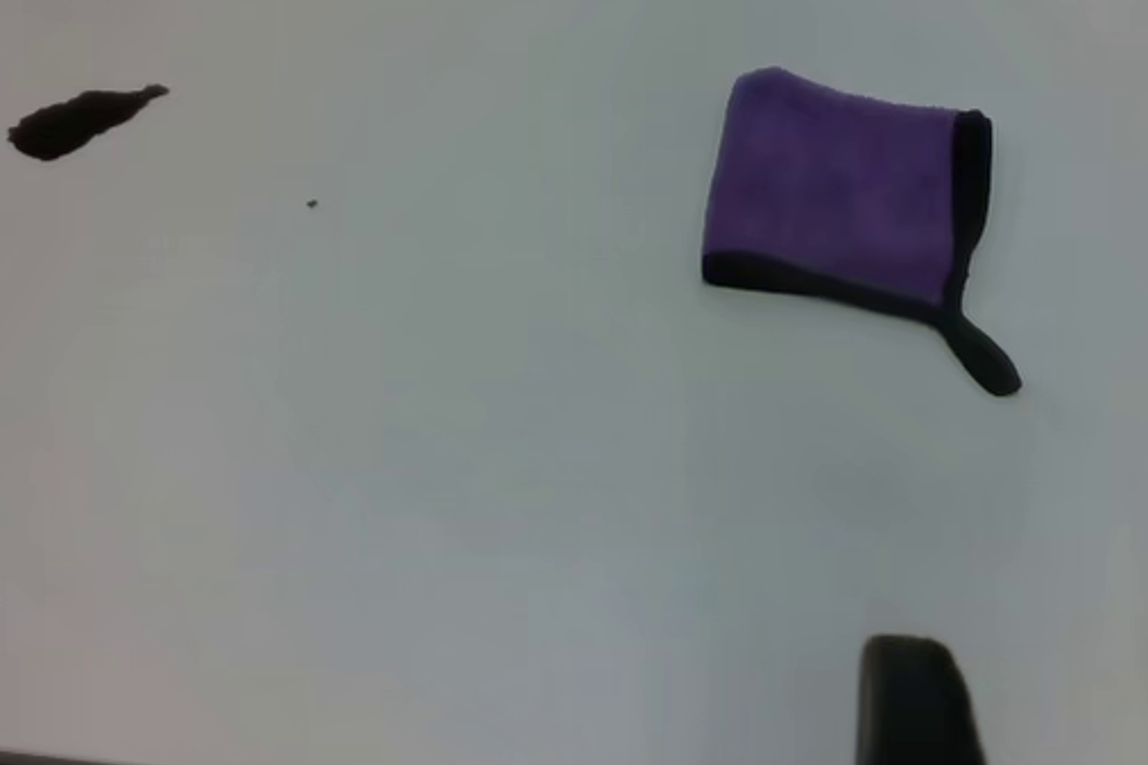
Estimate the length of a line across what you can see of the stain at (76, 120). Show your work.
True size ~ 6.3 cm
Opposite edges: (16, 151), (150, 84)
Apparent size = sqrt((150 - 16)**2 + (151 - 84)**2) = 150 px
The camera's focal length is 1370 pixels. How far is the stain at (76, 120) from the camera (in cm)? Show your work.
Depth = focal length * true size / apparent size = 1370 * 6.3 / 150 = 57.5 cm
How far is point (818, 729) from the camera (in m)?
0.475
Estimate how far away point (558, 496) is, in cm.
51.9
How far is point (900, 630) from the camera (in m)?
0.496
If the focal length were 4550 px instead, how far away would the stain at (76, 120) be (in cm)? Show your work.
Depth = focal length * true size / apparent size = 4550 * 6.3 / 150 = 191.1 cm
